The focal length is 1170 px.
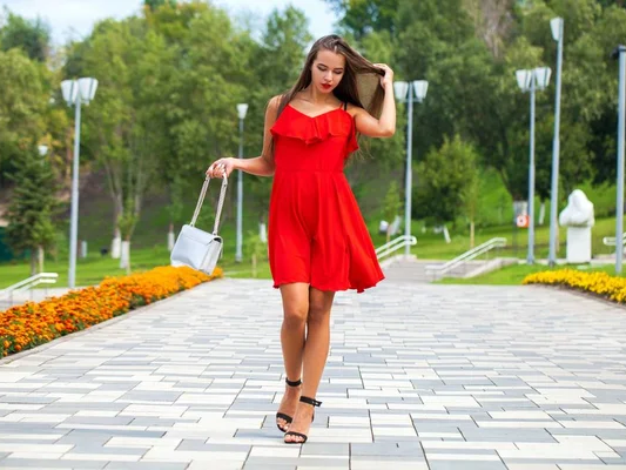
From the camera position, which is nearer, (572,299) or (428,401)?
(428,401)

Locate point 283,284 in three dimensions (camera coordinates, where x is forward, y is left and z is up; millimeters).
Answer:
(5651, 142, -242)

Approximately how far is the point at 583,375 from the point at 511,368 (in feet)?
2.27

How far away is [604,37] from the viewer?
1972 inches

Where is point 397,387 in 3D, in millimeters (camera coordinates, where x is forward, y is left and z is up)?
(8321, -603, -1085)

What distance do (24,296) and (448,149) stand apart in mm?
23023

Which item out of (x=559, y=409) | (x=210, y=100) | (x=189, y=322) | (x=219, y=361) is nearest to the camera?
(x=559, y=409)

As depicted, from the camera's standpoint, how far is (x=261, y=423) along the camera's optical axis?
21.3 ft

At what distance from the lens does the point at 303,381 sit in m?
5.84

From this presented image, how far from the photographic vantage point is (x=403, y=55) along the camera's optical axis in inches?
2176

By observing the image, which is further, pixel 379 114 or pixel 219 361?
pixel 219 361

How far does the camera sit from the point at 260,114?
52.8 metres

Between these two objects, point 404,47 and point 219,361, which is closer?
point 219,361

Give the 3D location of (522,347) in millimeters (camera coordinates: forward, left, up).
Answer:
(11567, -2076, -1114)

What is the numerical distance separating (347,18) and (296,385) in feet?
220

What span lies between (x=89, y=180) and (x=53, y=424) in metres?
71.0

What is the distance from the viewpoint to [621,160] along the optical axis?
26999 mm

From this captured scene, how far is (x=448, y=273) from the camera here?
34.3 metres

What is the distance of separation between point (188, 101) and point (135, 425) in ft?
162

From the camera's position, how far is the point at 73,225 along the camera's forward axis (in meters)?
28.7

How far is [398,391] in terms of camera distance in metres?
8.06

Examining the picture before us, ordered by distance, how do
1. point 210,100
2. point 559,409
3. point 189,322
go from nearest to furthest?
point 559,409 < point 189,322 < point 210,100

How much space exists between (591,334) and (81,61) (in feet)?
186
